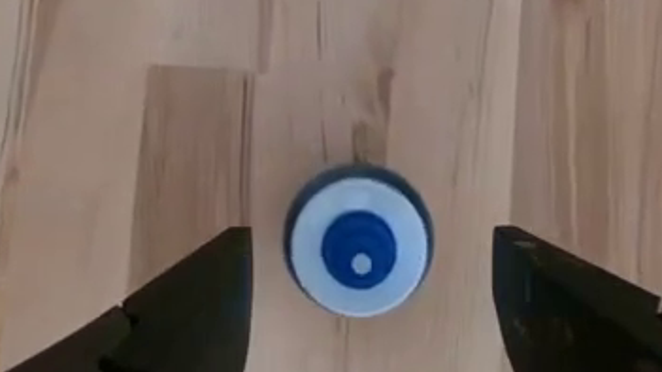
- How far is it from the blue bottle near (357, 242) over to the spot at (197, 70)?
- Approximately 0.124 m.
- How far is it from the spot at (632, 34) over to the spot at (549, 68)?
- Approximately 0.032 m.
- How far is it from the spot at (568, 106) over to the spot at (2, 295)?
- Approximately 0.210 m.
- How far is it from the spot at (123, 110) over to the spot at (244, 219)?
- Approximately 0.059 m.
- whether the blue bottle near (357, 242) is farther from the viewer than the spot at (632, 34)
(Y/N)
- N
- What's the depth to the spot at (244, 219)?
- Somewhere near 0.213 m.
